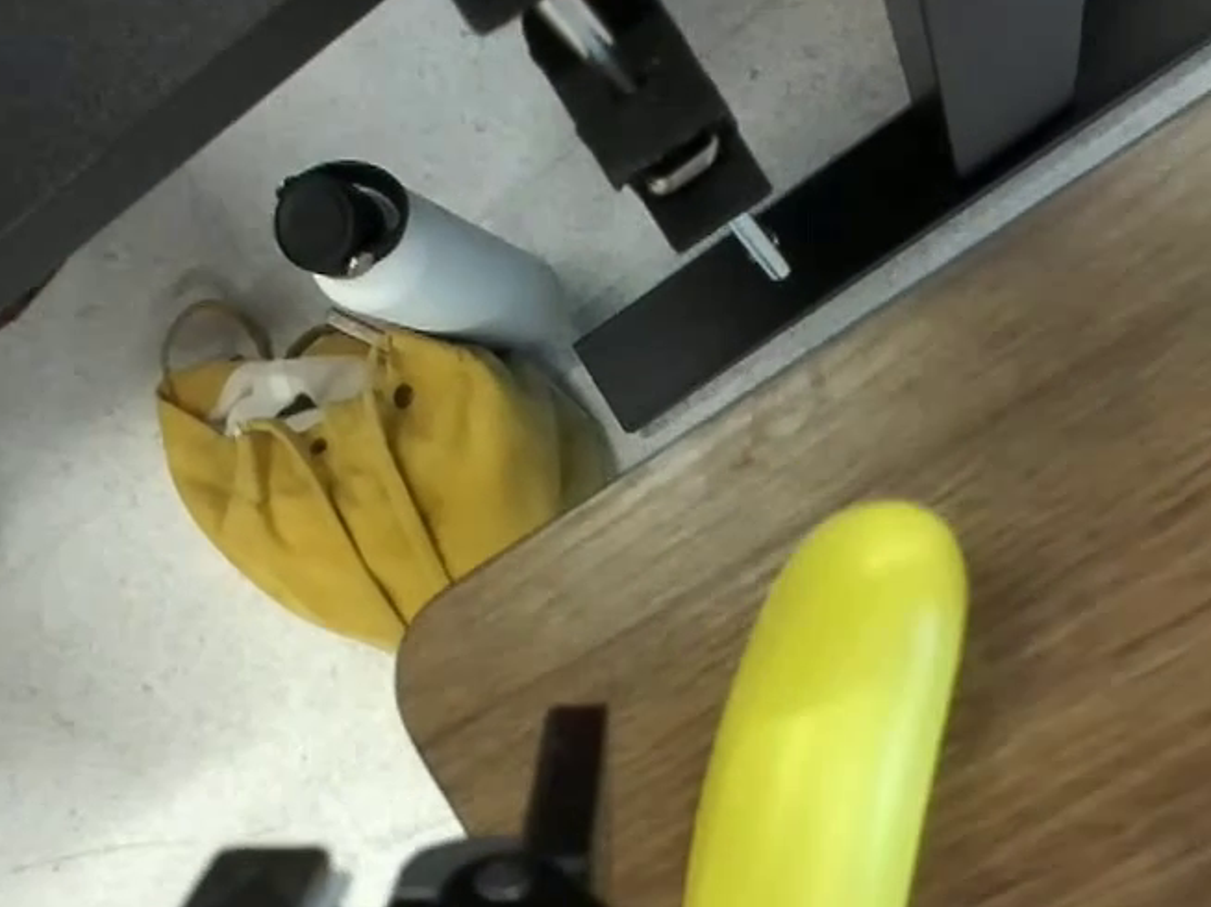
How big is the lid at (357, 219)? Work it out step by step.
True size ≈ 6.1 cm
Opposite edges: (274, 219), (404, 219)
Apparent size = 404 - 274 = 130 px
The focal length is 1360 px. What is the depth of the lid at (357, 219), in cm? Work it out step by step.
Depth = focal length · true size / apparent size = 1360 · 6.1 / 130 = 63.8 cm
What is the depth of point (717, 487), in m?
0.20
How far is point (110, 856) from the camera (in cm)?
99.2
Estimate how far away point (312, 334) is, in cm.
88.5
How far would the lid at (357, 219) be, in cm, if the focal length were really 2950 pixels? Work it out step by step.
Depth = focal length · true size / apparent size = 2950 · 6.1 / 130 = 138.4 cm
